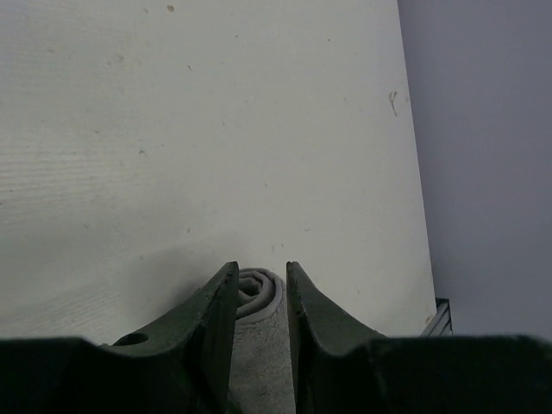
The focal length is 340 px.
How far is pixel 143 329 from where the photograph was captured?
0.257 ft

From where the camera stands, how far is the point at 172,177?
0.868 feet

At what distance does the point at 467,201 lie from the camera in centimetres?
68.6

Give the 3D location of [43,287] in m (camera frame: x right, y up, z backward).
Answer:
(-0.140, -0.046, -0.196)

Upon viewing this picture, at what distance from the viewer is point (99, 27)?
0.229 metres

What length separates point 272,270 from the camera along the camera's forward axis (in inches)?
13.48

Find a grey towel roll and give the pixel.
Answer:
[260, 341]

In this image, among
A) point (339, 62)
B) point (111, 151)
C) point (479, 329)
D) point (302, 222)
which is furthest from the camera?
point (479, 329)

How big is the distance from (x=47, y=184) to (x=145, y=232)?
2.71 inches

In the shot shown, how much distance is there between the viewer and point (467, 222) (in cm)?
69.4

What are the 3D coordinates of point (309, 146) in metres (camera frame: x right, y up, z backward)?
(0.033, 0.077, -0.406)

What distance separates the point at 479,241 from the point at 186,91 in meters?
0.655

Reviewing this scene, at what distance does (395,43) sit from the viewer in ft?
2.084

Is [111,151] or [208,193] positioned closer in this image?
[111,151]

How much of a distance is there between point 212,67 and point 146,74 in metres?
0.068

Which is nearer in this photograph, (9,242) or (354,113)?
(9,242)

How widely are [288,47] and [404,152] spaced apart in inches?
13.36

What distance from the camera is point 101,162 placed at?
0.737 ft
